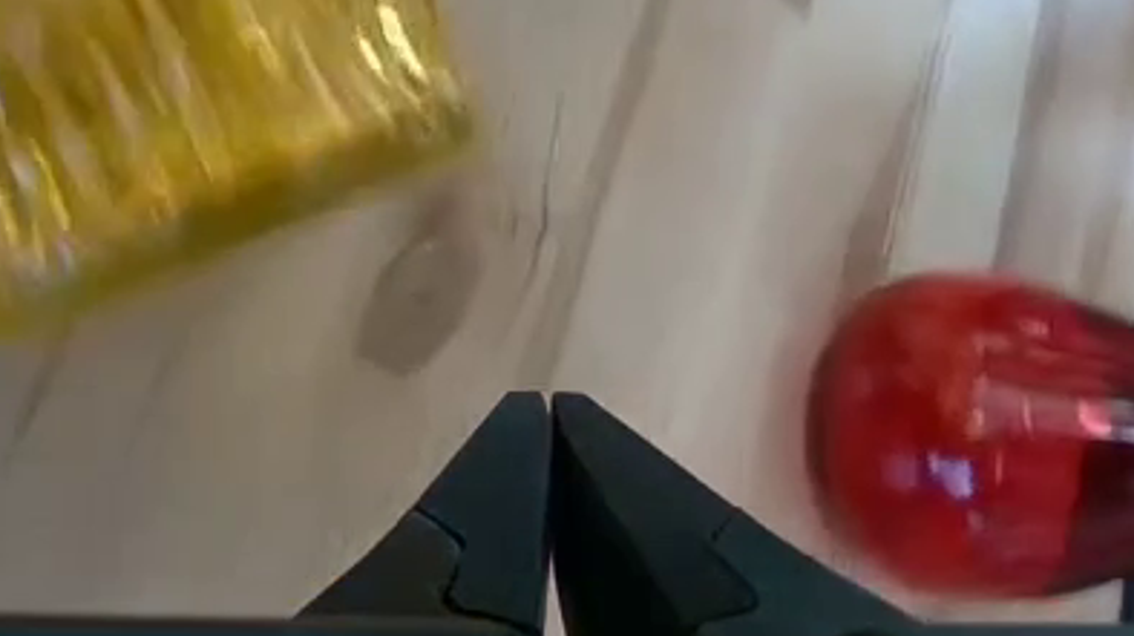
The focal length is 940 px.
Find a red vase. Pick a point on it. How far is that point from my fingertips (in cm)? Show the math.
Where the fingertips would meet: at (558, 436), depth ≈ 11.0 cm
Red vase: at (1057, 453), depth ≈ 16.4 cm
Forward = object depth - fingertip depth = 16.4 - 11.0 = 5.4 cm
Right of the fingertips ≈ 9.4 cm
Down from the fingertips ≈ 1.3 cm
Straight-line distance = √(forward² + right² + down²) = √(5.4² + 9.4² + 1.3²) = 10.9 cm
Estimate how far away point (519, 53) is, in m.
0.171
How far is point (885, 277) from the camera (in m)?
0.224
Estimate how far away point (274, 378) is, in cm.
14.2
